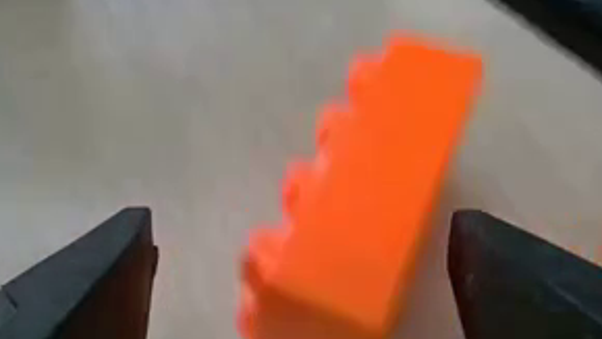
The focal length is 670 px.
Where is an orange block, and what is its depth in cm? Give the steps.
Pixel: (329, 265)
Edges: (284, 191), (423, 240)
Apparent span = √((423 − 284)² + (240 − 191)²) = 147 px
Physical span ≈ 2.2 cm
Distance = focal length × physical span / apparent span = 670 × 2.2 / 147 = 10.0 cm
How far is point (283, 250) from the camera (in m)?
0.095
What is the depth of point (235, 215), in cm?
14.0
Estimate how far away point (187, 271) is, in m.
0.131
